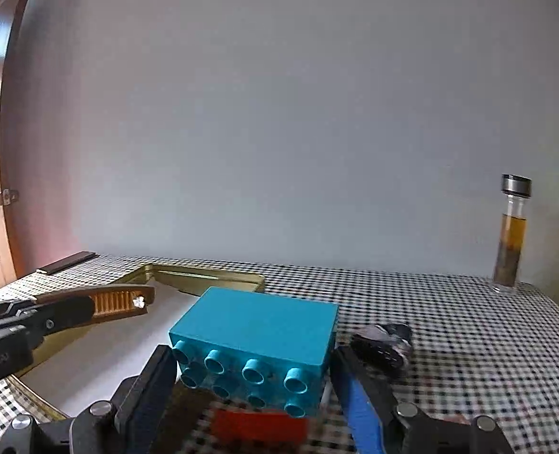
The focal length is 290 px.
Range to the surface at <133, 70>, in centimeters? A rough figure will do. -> It's 58 cm away.
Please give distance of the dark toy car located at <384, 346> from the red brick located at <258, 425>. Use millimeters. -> It comes to 148 mm.
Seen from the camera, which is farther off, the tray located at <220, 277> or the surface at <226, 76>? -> Probably the surface at <226, 76>.
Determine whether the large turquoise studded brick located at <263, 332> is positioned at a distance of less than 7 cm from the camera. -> No
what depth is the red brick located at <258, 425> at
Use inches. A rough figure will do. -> The red brick located at <258, 425> sits about 6 in away.
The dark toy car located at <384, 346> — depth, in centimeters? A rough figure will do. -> 25 cm.
